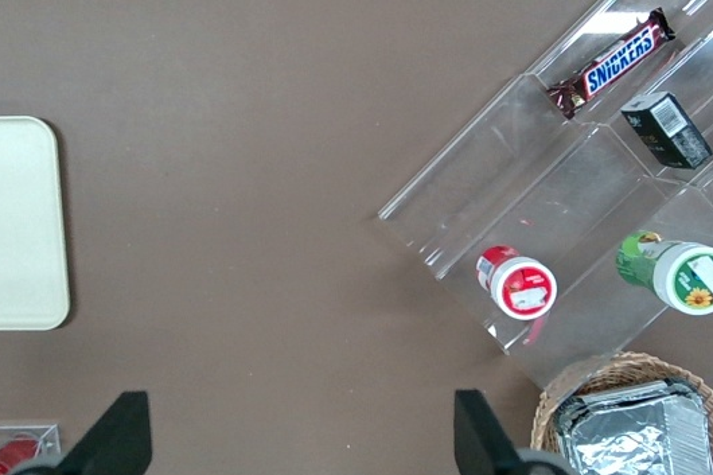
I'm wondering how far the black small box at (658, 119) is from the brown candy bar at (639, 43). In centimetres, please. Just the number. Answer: 10.1
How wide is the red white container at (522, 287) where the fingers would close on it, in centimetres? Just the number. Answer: 4.6
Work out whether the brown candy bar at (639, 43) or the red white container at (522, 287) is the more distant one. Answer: brown candy bar
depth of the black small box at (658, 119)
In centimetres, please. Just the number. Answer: 46.3
